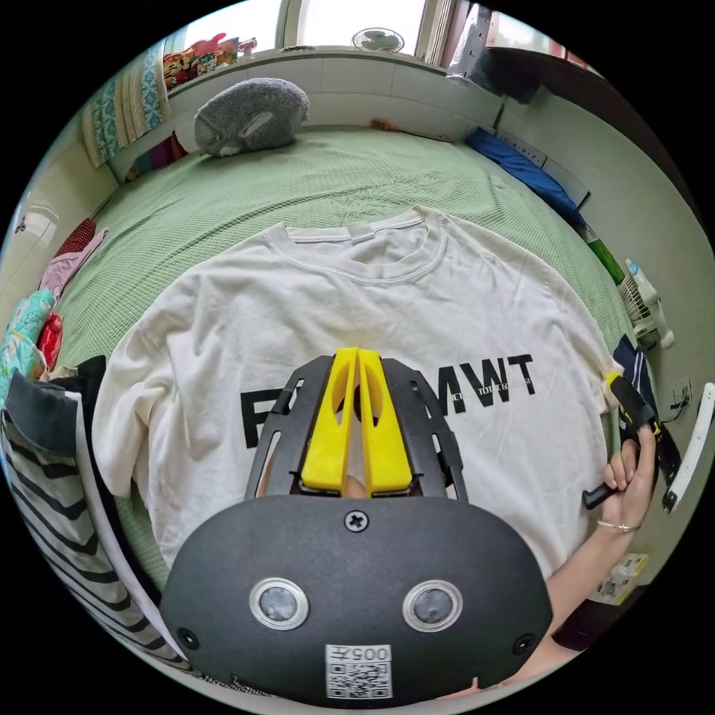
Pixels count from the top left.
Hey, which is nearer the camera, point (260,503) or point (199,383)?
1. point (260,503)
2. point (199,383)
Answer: 1. point (260,503)
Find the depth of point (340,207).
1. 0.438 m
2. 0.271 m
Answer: 2. 0.271 m
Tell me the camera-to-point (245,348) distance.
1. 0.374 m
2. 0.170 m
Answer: 2. 0.170 m
